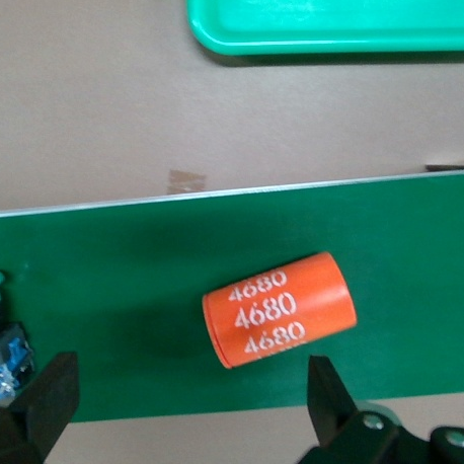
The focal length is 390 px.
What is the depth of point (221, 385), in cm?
26.3
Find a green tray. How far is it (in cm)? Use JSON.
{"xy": [356, 23], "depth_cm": 28.9}
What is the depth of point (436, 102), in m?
0.299
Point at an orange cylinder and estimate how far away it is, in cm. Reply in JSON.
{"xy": [280, 309], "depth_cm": 22.3}
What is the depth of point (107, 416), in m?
0.267
